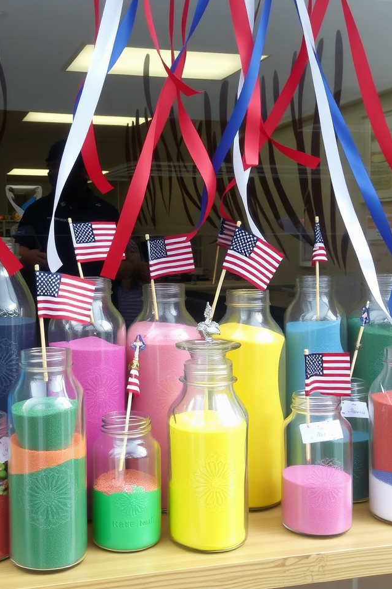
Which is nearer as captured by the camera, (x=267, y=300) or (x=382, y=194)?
(x=267, y=300)

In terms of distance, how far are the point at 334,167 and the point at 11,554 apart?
0.64 m

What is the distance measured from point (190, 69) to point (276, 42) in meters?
0.18

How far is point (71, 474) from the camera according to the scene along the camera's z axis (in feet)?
2.64

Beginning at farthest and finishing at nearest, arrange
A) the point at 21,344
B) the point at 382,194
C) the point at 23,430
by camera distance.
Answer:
the point at 382,194 > the point at 21,344 > the point at 23,430

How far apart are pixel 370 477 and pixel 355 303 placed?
34 centimetres

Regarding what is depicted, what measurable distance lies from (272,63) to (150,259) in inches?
20.7

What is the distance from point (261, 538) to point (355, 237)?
0.41 meters

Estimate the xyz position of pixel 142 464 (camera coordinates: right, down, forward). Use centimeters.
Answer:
(-7, 21, 87)

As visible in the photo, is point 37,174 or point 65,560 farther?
point 37,174

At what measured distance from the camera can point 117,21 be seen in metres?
0.92

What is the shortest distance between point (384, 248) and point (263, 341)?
471 millimetres

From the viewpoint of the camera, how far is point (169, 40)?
1.24m

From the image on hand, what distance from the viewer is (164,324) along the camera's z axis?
1.00m

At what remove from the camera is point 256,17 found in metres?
1.28

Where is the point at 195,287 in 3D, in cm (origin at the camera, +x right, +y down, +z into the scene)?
(0, -1, 123)

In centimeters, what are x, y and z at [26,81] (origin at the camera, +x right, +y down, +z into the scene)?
(-28, -35, 117)

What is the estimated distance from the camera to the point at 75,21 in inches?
47.1

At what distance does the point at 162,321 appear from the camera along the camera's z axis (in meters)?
1.01

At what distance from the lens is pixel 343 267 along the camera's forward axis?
1340 millimetres

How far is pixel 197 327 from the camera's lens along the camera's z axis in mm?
930

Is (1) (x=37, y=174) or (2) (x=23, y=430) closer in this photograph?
(2) (x=23, y=430)

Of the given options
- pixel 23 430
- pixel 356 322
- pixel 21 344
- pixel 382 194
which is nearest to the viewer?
pixel 23 430
